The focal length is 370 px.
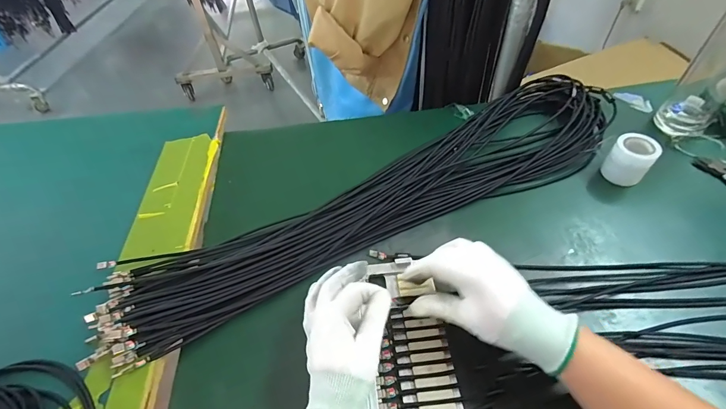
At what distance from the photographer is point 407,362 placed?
376mm

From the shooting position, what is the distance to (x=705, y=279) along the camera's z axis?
16.38 inches

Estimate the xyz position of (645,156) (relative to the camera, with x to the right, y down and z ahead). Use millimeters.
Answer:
(360, -61, 480)

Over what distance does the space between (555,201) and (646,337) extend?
18.8cm

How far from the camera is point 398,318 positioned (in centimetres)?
40.8

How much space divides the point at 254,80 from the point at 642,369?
6.915ft

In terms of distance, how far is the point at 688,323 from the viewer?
0.39 metres

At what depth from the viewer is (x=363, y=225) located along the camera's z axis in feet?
1.58

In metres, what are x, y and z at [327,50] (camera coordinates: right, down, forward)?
(-0.066, -0.285, 0.689)

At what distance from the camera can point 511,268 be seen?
14.26 inches

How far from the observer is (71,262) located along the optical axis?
35.28 inches

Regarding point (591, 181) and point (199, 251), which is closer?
point (199, 251)

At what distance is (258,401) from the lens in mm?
349

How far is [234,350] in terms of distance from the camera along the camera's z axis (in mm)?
363

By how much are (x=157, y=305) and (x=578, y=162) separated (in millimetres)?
577

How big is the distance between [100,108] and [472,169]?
2414 millimetres

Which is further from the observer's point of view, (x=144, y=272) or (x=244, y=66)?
(x=244, y=66)

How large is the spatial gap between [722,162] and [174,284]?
72.9cm

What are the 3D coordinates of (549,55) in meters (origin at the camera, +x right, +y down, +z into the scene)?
(0.814, -0.651, 1.639)

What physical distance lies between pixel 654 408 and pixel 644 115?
482 mm

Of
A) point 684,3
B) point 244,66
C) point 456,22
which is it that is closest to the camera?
point 456,22

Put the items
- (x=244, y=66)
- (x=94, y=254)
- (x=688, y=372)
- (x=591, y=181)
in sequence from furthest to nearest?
(x=244, y=66) > (x=94, y=254) > (x=591, y=181) > (x=688, y=372)

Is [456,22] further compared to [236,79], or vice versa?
[236,79]
